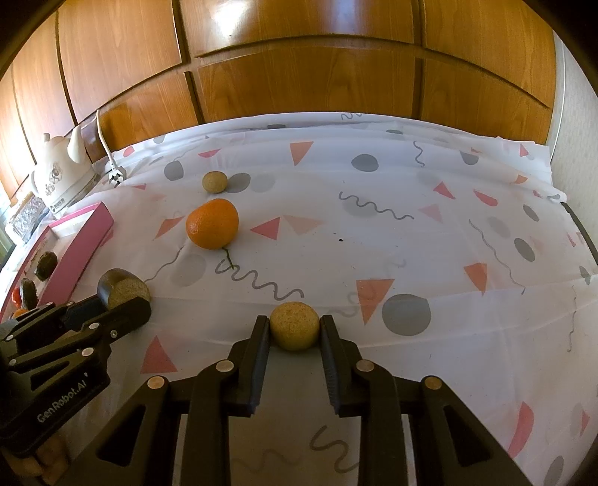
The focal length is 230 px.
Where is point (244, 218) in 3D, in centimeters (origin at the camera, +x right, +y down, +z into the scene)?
(-4.1, -3.6, 18.9)

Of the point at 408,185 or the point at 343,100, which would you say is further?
the point at 343,100

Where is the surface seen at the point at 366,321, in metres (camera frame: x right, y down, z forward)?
(0.040, 0.033, 0.119)

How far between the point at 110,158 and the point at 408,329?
0.452m

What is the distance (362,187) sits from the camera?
202 millimetres

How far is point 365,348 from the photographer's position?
0.109 meters

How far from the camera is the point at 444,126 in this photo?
0.290 metres

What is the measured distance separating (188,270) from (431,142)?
0.350 metres

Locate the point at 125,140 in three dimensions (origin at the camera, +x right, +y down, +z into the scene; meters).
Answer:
(-0.375, -0.269, 0.359)

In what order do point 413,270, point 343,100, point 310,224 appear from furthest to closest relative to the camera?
point 343,100
point 310,224
point 413,270

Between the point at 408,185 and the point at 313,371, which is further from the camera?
the point at 408,185

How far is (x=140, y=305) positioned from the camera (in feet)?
0.392

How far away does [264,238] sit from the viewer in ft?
0.563

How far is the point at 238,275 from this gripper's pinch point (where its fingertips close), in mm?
51

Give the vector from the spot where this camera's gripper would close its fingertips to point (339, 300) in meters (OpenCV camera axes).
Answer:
(0.026, -0.013, 0.001)

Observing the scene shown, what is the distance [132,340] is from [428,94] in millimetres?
487

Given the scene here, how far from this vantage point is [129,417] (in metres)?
0.045

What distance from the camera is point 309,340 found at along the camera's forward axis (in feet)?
0.353

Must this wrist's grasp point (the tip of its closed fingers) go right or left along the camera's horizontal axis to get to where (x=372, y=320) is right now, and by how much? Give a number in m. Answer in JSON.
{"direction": "right", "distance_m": 0.043}

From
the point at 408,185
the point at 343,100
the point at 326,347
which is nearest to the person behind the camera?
the point at 326,347

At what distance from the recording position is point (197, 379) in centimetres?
6.6

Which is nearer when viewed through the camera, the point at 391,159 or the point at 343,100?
the point at 391,159

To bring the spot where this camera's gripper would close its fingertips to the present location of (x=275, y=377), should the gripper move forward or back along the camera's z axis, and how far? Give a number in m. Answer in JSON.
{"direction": "back", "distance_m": 0.026}

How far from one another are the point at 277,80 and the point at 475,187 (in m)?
0.327

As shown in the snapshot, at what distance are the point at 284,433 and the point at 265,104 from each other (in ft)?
1.369

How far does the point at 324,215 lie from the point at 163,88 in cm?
40.4

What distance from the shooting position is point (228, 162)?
0.237 metres
